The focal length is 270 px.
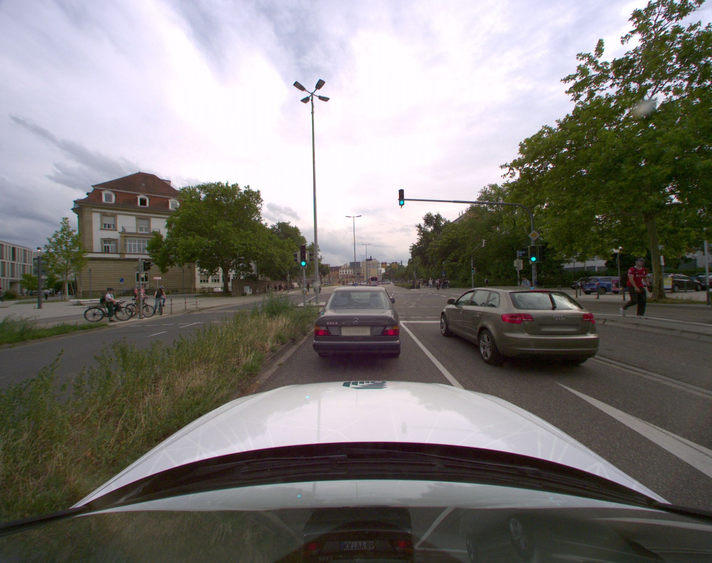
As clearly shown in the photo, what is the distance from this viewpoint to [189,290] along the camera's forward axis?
47.0 m

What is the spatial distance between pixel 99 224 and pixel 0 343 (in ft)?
161

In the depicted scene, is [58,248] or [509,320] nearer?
[509,320]

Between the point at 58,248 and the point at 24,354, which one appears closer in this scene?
the point at 24,354

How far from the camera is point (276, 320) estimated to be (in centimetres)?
713

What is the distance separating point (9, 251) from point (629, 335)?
105 m

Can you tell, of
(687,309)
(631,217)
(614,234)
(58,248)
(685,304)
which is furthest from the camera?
(58,248)

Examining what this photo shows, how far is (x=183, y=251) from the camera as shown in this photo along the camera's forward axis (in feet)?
100

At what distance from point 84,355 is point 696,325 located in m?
15.2

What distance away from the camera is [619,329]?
296 inches

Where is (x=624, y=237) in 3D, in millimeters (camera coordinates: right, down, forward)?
(16378, -2602, 16572)

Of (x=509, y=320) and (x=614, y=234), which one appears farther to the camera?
(x=614, y=234)

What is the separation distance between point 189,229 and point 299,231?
39.6 meters

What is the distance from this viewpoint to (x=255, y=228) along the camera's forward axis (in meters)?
39.5

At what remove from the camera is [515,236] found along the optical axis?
34.0 metres

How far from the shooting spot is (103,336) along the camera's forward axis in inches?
368

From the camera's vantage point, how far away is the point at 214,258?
41.3m

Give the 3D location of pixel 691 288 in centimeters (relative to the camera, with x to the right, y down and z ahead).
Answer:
(2752, 69, 2217)

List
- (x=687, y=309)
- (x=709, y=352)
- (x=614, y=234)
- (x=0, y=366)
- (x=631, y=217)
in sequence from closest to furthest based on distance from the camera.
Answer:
(x=709, y=352)
(x=0, y=366)
(x=687, y=309)
(x=631, y=217)
(x=614, y=234)

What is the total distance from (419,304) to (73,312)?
2223 centimetres

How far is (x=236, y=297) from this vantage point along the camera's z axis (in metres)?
33.1

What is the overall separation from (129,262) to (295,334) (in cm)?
5078

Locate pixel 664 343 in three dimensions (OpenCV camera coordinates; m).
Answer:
(6.68, 1.39, 5.87)
